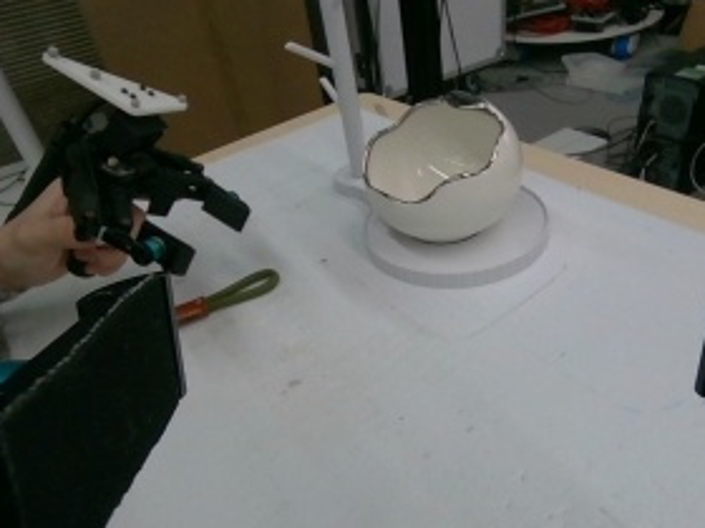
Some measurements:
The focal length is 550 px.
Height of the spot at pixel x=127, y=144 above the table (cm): 15.0
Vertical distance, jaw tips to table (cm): 21.1
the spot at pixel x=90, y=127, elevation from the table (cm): 16.5
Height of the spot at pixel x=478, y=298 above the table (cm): 0.0
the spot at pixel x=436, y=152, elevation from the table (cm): 6.6
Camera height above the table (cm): 28.4
